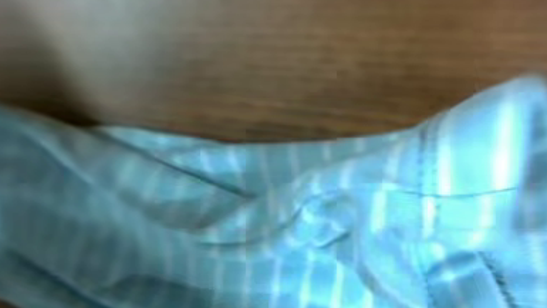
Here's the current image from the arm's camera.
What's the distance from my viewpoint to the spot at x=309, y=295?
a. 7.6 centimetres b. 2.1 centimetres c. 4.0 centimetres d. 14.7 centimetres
d
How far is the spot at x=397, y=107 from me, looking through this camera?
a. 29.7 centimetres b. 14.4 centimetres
b
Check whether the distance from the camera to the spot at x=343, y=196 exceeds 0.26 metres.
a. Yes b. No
b
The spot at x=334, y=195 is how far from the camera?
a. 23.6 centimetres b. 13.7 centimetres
b
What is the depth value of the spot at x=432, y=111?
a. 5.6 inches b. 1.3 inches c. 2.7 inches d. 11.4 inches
a
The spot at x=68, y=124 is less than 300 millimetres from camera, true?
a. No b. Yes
b
